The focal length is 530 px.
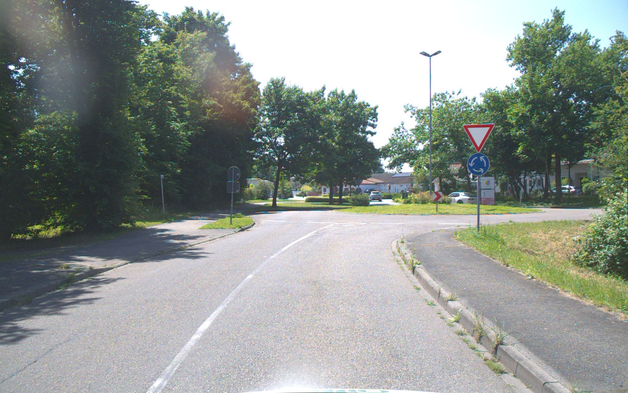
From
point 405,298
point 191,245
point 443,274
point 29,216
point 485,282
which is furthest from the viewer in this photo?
point 29,216

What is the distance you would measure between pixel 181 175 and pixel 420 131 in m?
36.1

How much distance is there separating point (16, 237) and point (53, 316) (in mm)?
13413

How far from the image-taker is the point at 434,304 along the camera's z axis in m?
7.33

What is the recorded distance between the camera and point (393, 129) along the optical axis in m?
60.5

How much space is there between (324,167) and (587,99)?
23.4 m

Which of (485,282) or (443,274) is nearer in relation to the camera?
(485,282)

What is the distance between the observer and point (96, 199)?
19.5 m

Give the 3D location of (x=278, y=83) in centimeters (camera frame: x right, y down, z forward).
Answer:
(-341, -865, 4384)

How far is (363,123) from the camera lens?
190 ft

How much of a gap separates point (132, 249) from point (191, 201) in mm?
19995

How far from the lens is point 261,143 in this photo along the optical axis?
147 feet

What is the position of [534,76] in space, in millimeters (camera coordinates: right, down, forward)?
(19578, -10088, 47944)

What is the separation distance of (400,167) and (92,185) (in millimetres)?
48592

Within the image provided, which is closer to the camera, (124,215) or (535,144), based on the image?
(124,215)

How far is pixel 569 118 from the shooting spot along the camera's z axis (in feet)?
169

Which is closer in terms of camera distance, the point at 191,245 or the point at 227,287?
the point at 227,287

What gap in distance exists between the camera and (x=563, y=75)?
44.5 m

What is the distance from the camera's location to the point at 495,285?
316 inches

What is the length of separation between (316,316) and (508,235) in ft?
39.2

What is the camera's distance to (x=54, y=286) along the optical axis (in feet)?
28.6

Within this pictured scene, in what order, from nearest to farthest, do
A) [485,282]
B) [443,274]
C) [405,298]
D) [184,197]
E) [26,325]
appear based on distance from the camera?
[26,325]
[405,298]
[485,282]
[443,274]
[184,197]

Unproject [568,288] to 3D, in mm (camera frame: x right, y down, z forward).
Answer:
(3544, 1283, 7491)
